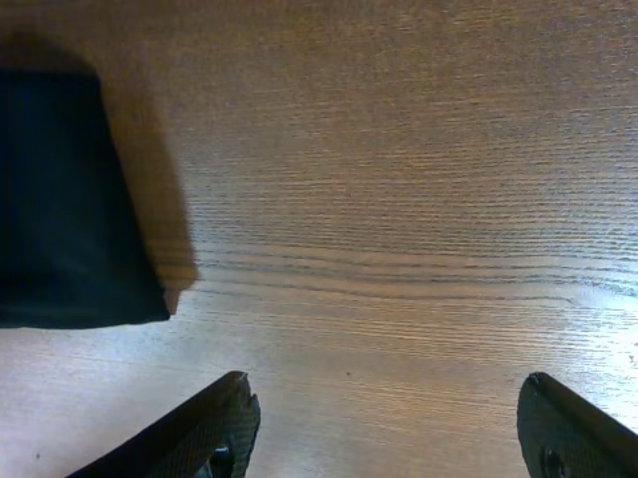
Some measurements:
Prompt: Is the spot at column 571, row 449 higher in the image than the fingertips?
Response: No.

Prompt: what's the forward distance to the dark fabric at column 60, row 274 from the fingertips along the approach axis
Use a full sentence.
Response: In the pointing direction, the distance still to close between the jaws and the dark fabric at column 60, row 274 is 14.9 cm.

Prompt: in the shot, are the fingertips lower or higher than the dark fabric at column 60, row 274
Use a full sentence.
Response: In the shot, the fingertips appear lower than the dark fabric at column 60, row 274.

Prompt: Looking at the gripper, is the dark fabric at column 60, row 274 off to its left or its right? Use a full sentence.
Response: With the gripper as reference, the dark fabric at column 60, row 274 sits to the left.

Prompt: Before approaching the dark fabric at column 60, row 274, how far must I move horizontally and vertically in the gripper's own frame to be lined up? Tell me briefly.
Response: Move 19.5 cm left and 5.5 cm down.

